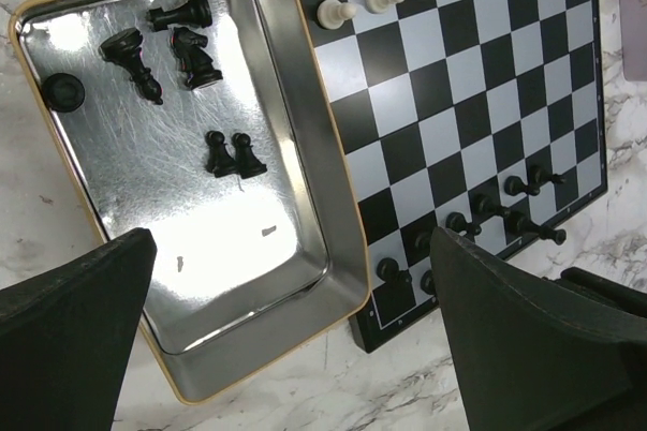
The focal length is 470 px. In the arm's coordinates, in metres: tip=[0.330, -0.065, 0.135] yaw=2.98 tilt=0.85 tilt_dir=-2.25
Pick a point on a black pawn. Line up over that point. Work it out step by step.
Black pawn: pixel (222, 163)
Where the gripper would land: (191, 183)
Offset right in the picture ≈ 0.013 m
Offset up in the picture ≈ 0.011 m
Picture right, in the arm's axes = (cos(yaw), sin(yaw)) = (cos(2.98), sin(2.98)) = (-0.987, 0.161)
Picture up, in the arm's axes = (-sin(yaw), cos(yaw)) = (-0.161, -0.987)
Move = offset right × picture right + offset up × picture up = 0.013 × (-0.987, 0.161) + 0.011 × (-0.161, -0.987) = (-0.015, -0.009) m
Goal = tip + move = (0.330, -0.065) + (-0.015, -0.009) = (0.315, -0.074) m
Length of the move = √((-0.015)² + (-0.009)²) = 0.017 m
Lined up before moving (within 0.02 m)? 0.017 < 0.02, so yes
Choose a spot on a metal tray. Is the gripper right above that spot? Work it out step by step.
Metal tray: pixel (260, 278)
Where the gripper would land: (191, 183)
Offset right in the picture ≈ 0.039 m
Offset up in the picture ≈ -0.061 m
Picture right, in the arm's axes = (cos(yaw), sin(yaw)) = (cos(2.98), sin(2.98)) = (-0.987, 0.161)
Picture up, in the arm's axes = (-sin(yaw), cos(yaw)) = (-0.161, -0.987)
Move = offset right × picture right + offset up × picture up = 0.039 × (-0.987, 0.161) + (-0.061) × (-0.161, -0.987) = (-0.029, 0.066) m
Goal = tip + move = (0.330, -0.065) + (-0.029, 0.066) = (0.301, 0.001) m
Length of the move = √((-0.029)² + 0.066²) = 0.072 m
Lined up (within 0.02 m)? 0.072 ≥ 0.02, so no
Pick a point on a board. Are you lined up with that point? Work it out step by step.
Board: pixel (461, 74)
Where the gripper would land: (191, 183)
Offset right in the picture ≈ 0.176 m
Offset up in the picture ≈ 0.062 m
Picture right, in the arm's axes = (cos(yaw), sin(yaw)) = (cos(2.98), sin(2.98)) = (-0.987, 0.161)
Picture up, in the arm's axes = (-sin(yaw), cos(yaw)) = (-0.161, -0.987)
Move = offset right × picture right + offset up × picture up = 0.176 × (-0.987, 0.161) + 0.062 × (-0.161, -0.987) = (-0.184, -0.033) m
Goal = tip + move = (0.330, -0.065) + (-0.184, -0.033) = (0.146, -0.098) m
Length of the move = √((-0.184)² + (-0.033)²) = 0.187 m
Lined up (within 0.02 m)? 0.187 ≥ 0.02, so no
